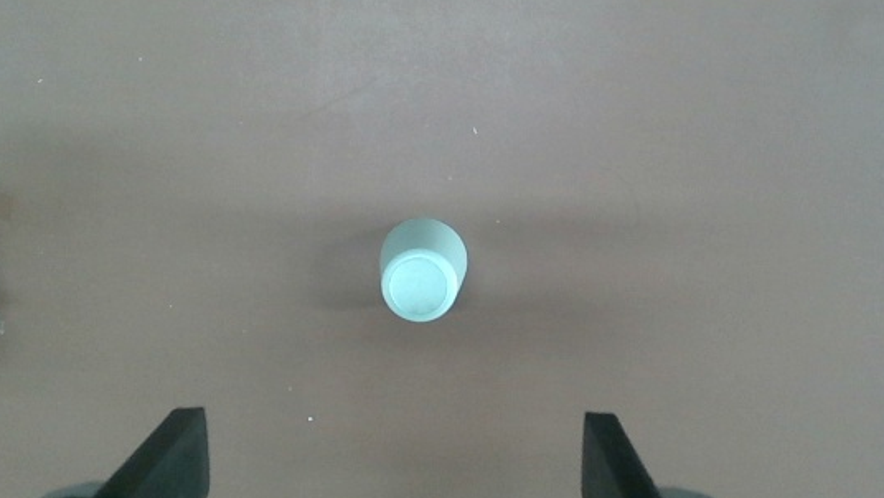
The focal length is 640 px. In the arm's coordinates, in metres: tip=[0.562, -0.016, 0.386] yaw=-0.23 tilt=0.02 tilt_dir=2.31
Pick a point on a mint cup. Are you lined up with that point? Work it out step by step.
Mint cup: at (423, 269)
Going straight down, the gripper lands at: (434, 217)
Offset right in the image ≈ -0.007 m
Offset up in the image ≈ -0.027 m
Image right, in the arm's axes = (cos(yaw), sin(yaw)) = (cos(-0.23), sin(-0.23)) = (0.974, -0.228)
Image up, in the arm's axes = (-sin(yaw), cos(yaw)) = (0.228, 0.974)
Move = offset right · image right + offset up · image up = -0.007 · (0.974, -0.228) + (-0.027) · (0.228, 0.974) = (-0.013, -0.025) m
Goal = tip + move = (0.562, -0.016) + (-0.013, -0.025) = (0.549, -0.041) m
Distance to move = √((-0.013)² + (-0.025)²) = 0.028 m
Lined up (within 0.02 m)? 0.028 ≥ 0.02, so no
